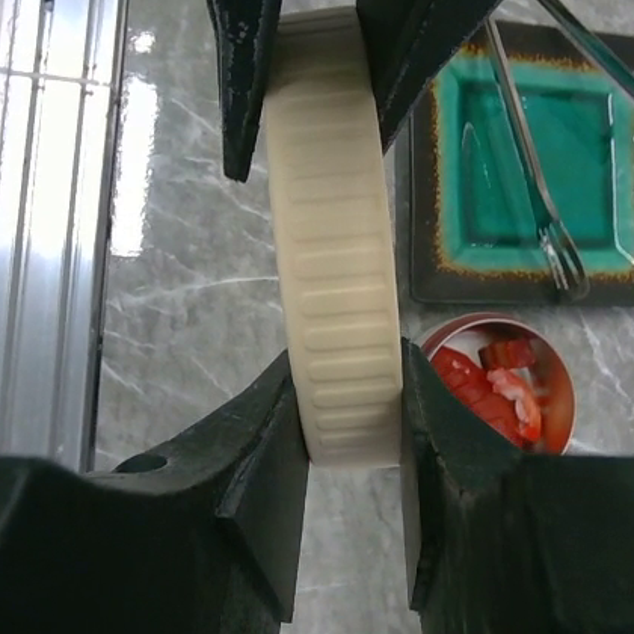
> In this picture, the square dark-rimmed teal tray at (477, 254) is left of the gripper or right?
right
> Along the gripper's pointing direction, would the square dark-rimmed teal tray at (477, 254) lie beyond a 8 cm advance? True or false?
true
